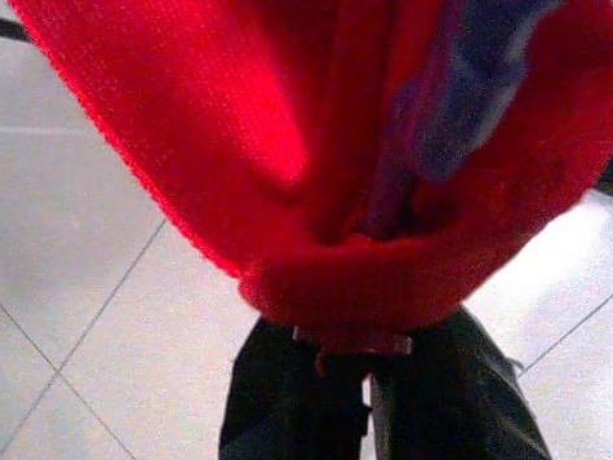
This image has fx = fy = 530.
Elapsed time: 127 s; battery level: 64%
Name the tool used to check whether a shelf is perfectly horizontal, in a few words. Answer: A spirit level
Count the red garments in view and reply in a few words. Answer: One red garment
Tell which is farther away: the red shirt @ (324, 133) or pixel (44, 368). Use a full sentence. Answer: Given the red shirt @ (324, 133) and pixel (44, 368), the farther one from the lens is pixel (44, 368).
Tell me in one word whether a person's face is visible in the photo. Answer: No
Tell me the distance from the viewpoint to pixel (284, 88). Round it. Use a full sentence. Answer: From the viewpoint of this photo, pixel (284, 88) is 4 in away.
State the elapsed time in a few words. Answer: 127 s
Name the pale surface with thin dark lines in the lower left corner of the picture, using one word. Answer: Floor
